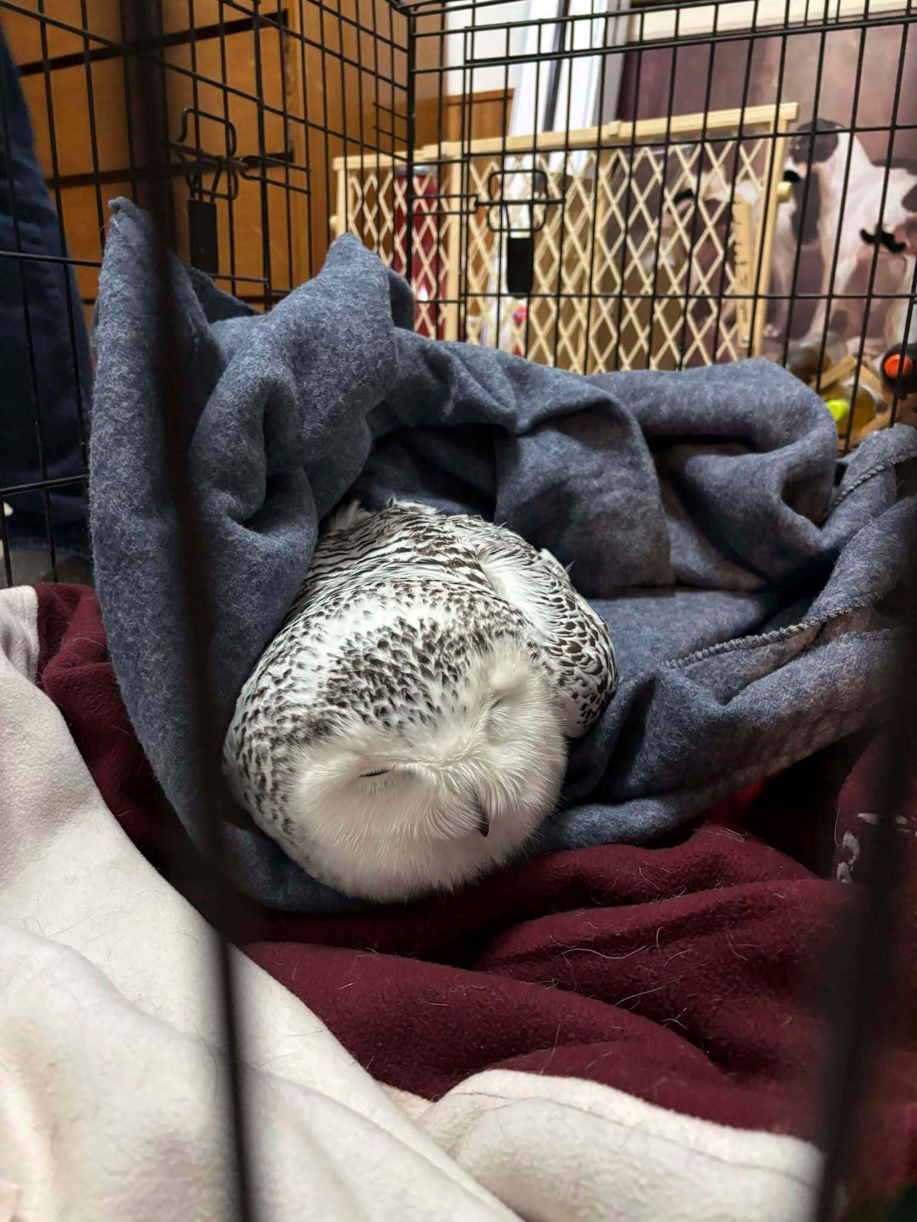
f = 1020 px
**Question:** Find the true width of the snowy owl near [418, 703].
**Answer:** Approx. 27.0 centimeters

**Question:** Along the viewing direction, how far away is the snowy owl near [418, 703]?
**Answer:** Approx. 66.9 centimeters

